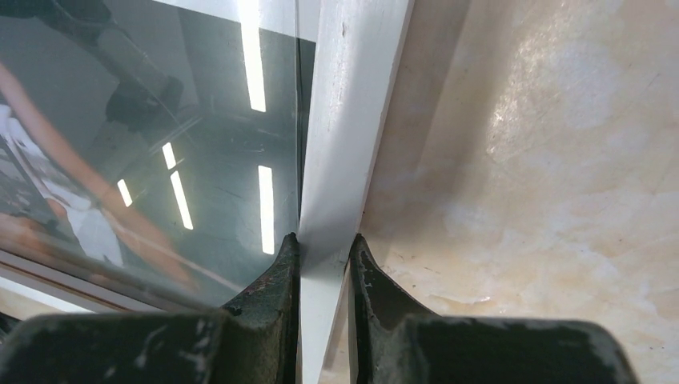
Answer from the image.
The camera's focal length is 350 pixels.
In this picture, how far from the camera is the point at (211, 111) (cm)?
13.3cm
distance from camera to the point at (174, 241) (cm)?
19.8cm
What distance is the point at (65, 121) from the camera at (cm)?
16.1cm
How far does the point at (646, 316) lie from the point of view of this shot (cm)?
13.5cm
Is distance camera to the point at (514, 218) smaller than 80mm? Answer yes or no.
no
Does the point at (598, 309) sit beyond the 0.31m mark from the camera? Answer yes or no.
no
